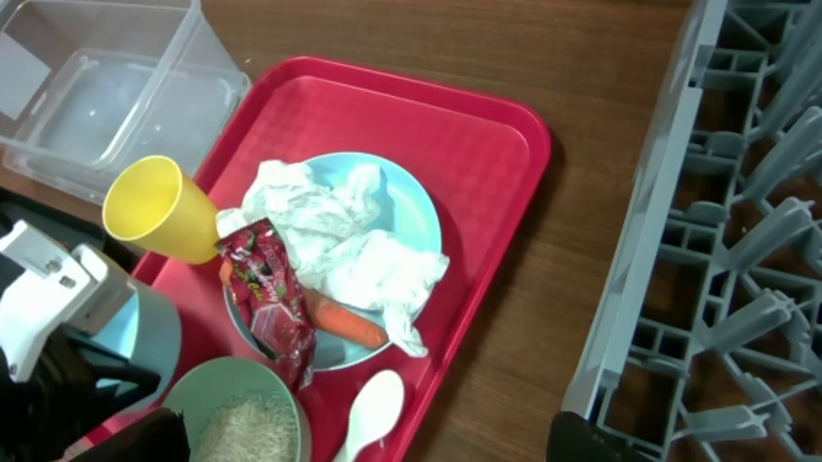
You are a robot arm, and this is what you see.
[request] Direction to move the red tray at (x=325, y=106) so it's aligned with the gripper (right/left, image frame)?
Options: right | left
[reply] right
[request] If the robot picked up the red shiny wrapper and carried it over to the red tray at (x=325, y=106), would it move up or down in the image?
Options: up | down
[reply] up
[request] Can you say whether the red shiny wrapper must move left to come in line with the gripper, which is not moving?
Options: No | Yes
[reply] No
